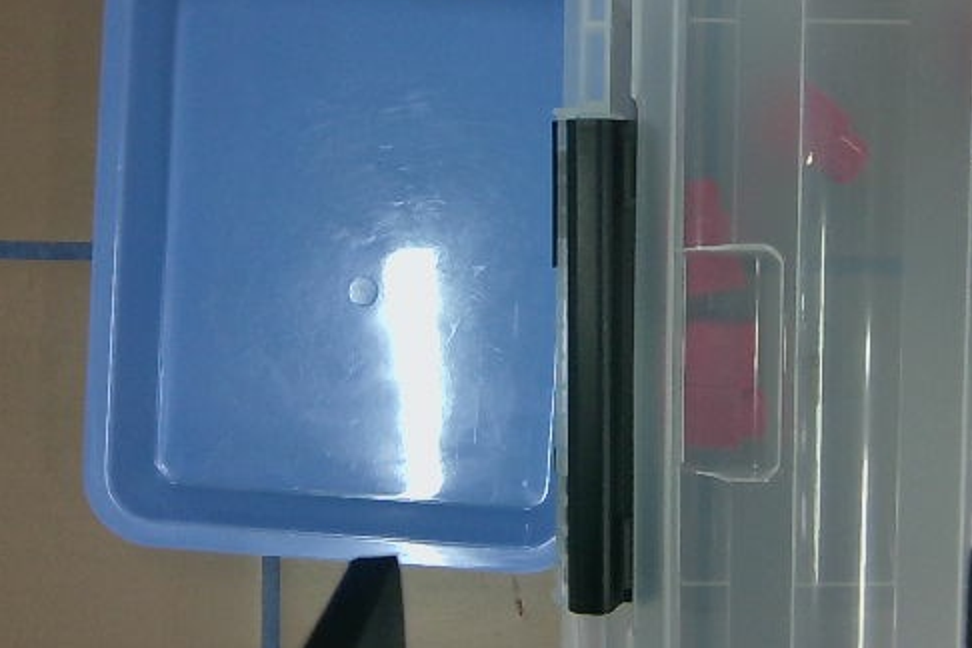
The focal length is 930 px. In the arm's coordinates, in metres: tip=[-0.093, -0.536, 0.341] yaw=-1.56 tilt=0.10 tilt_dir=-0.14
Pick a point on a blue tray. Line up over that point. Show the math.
Blue tray: pixel (319, 381)
Going straight down, the gripper lands at: (640, 396)
Offset right in the image ~ -0.167 m
Offset up in the image ~ -0.019 m
Image right, in the arm's axes = (cos(yaw), sin(yaw)) = (cos(-1.56), sin(-1.56)) = (0.011, -1.000)
Image up, in the arm's axes = (-sin(yaw), cos(yaw)) = (1.000, 0.011)
Move = offset right * image right + offset up * image up = -0.167 * (0.011, -1.000) + (-0.019) * (1.000, 0.011) = (-0.021, 0.167) m
New position = tip + move = (-0.093, -0.536) + (-0.021, 0.167) = (-0.114, -0.369) m
Distance to move = sqrt((-0.021)**2 + 0.167**2) = 0.168 m
Lined up before the move (within 0.02 m)? 0.168 >= 0.02, so no
